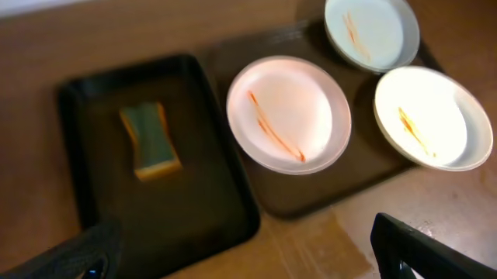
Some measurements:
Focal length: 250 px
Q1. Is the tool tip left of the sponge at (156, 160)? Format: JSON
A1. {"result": false}

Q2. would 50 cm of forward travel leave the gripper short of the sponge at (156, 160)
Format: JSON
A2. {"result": false}

